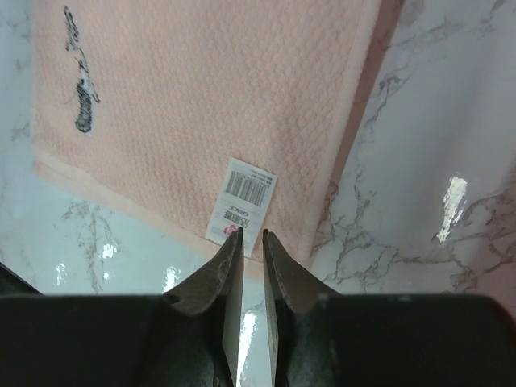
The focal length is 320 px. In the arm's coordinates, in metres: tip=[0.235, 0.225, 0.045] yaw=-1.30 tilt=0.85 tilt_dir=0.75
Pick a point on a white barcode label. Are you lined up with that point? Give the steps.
White barcode label: pixel (243, 202)
Spot straight below the gripper: (278, 224)
Offset right in the image ≈ -0.023 m
Offset up in the image ≈ 0.012 m
Image right, in the arm's axes = (cos(yaw), sin(yaw)) = (cos(-1.30), sin(-1.30)) = (0.267, -0.964)
Image up, in the arm's axes = (-sin(yaw), cos(yaw)) = (0.964, 0.267)
Move = offset right * image right + offset up * image up = -0.023 * (0.267, -0.964) + 0.012 * (0.964, 0.267) = (0.005, 0.025) m
Target = tip + move = (0.235, 0.225) + (0.005, 0.025) = (0.240, 0.250) m
Length of the move = sqrt(0.005^2 + 0.025^2) = 0.025 m
Lined up (within 0.02 m)? 0.025 >= 0.02, so no
